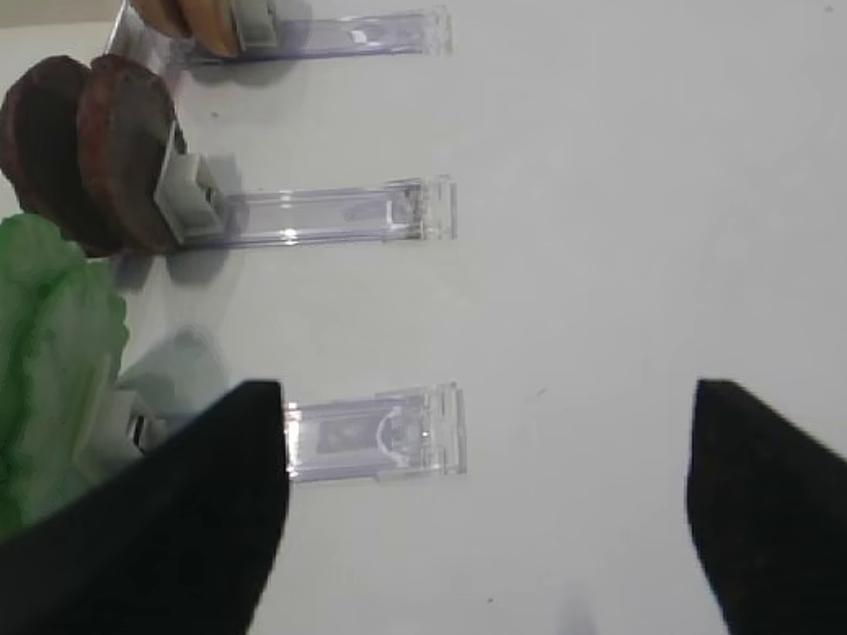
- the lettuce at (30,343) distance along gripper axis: 10.3 cm
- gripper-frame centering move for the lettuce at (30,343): 13.1 cm left, then 3.7 cm down
